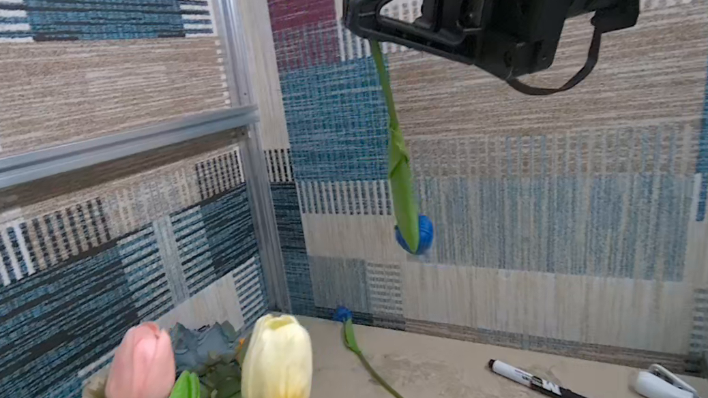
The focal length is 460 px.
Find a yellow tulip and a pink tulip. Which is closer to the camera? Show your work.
Yellow tulip: pixel (280, 360), depth ≈ 20.6 cm
Pink tulip: pixel (139, 383), depth ≈ 23.7 cm
Comparison: 20.6 < 23.7
Closer: yellow tulip
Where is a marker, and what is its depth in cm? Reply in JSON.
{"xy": [543, 386], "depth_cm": 61.3}
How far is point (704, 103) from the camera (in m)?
0.550
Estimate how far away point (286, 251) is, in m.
0.962
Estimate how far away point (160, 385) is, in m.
0.243
